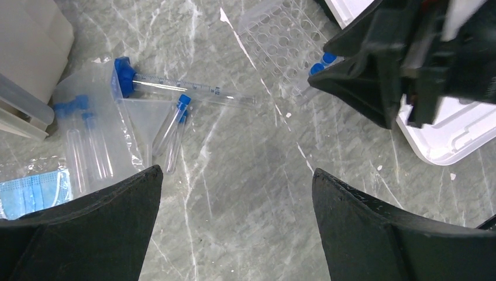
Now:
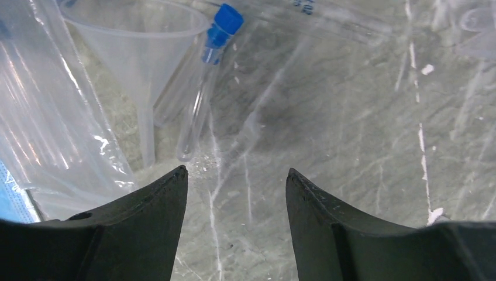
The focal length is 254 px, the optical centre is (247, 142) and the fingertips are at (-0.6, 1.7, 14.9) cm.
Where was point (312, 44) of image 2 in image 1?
[228, 110]
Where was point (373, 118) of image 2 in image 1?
[269, 142]
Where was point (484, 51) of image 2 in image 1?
[311, 104]
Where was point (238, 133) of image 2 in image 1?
[197, 158]
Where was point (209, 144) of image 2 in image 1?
[182, 166]
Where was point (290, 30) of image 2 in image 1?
[216, 105]
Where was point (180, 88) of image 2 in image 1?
[165, 136]
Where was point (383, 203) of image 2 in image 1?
[294, 195]
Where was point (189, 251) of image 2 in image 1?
[172, 248]
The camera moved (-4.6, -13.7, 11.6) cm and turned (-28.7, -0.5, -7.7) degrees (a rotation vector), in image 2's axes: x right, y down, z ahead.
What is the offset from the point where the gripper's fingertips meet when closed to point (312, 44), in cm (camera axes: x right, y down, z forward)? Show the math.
In image 1: (228, 110)
Lens distortion: small
Corrected for the turn = (228, 110) rotated by (28.7, 0.5, 7.7) degrees = (242, -44)
Shift in y = -44 - 44 = -88 px
Pixels from centre = -44 - 142 = -186 px
Depth = (focal length * move down - pixels from centre * move ahead) / shift = (254 * (-13.7) - (-186) * 11.6) / (-88) = (-3479.8 - (-2157.6)) / (-88) = -1322.2 / (-88) = 15.0 cm
Right of the camera = (x - centre x) * depth / focal length = (312 - 247) * 15.0 / 254 = 3.8 cm
Down from the camera = (y - centre y) * depth / focal length = (44 - 142) * 15.0 / 254 = -5.8 cm
From the fingertips = (right, down, depth) - fingertips = (3.8, -5.8, 15.0) - (-0.6, 1.7, 14.9) = (4.4, -7.5, 0.1) cm
Is that point where the fingertips would close? no
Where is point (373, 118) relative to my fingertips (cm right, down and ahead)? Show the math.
In image 1: (269, 142)
Lens distortion: small
Corrected for the turn = (269, 142) rotated by (28.7, 0.5, 7.7) degrees = (284, 7)
Shift in y = 7 - 118 = -111 px
Pixels from centre = 7 - 142 = -135 px
Depth = (focal length * move down - pixels from centre * move ahead) / shift = (254 * (-13.7) - (-135) * 11.6) / (-111) = (-3479.8 - (-1566)) / (-111) = -1913.8 / (-111) = 17.2 cm
Right of the camera = (x - centre x) * depth / focal length = (373 - 247) * 17.2 / 254 = 8.5 cm
Down from the camera = (y - centre y) * depth / focal length = (118 - 142) * 17.2 / 254 = -1.6 cm
From the fingertips = (right, down, depth) - fingertips = (8.5, -1.6, 17.2) - (-0.6, 1.7, 14.9) = (9.1, -3.3, 2.3) cm
Is that point where the fingertips would close? no
